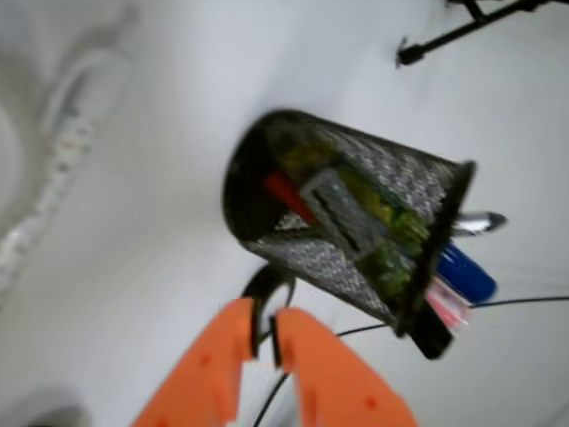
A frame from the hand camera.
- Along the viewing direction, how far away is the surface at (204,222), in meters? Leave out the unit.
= 0.170
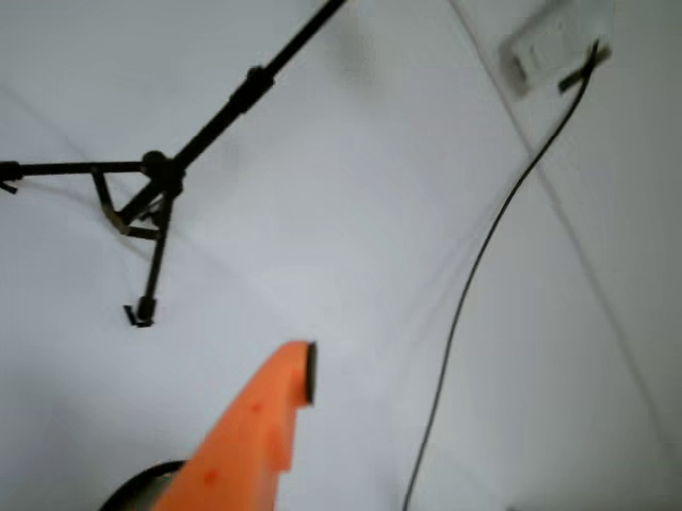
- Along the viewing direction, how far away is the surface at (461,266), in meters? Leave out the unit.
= 0.578
